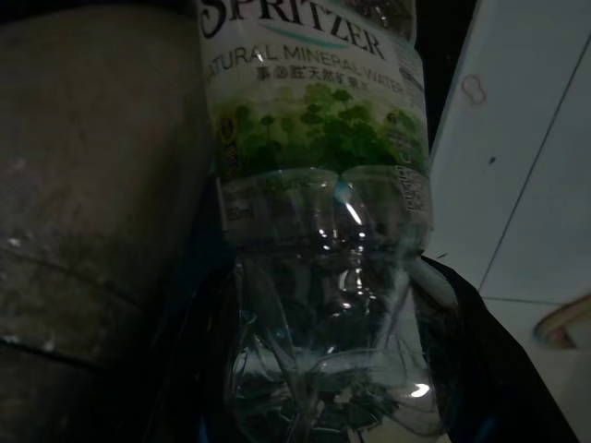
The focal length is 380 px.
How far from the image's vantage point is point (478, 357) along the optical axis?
74 mm

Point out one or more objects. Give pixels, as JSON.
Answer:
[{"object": "bottle", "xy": [318, 185]}]

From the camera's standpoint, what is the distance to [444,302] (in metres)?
0.084

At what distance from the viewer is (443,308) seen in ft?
0.274
